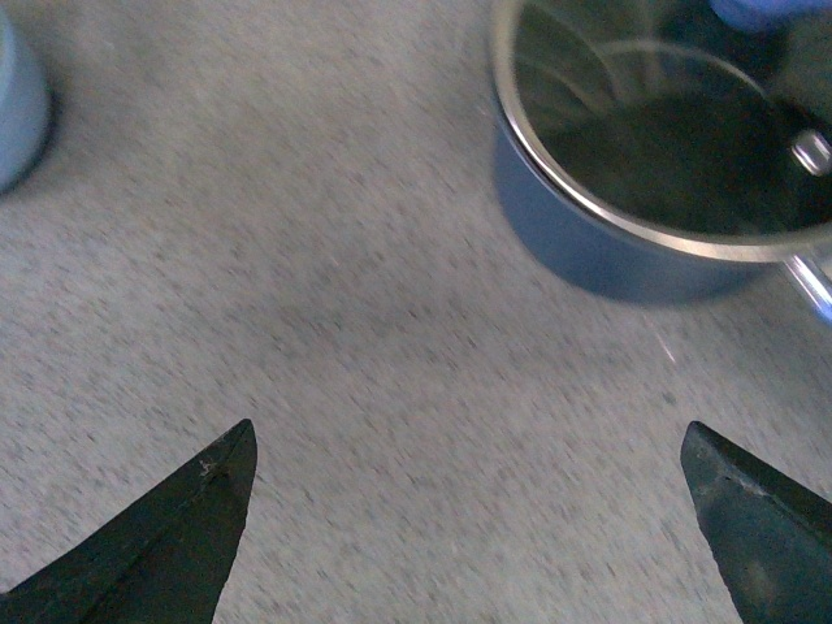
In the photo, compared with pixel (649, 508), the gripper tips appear higher.
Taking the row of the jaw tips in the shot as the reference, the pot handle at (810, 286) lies above it.
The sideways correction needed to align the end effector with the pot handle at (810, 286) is 5.3 inches right.
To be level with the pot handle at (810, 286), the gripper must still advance 3.6 inches.
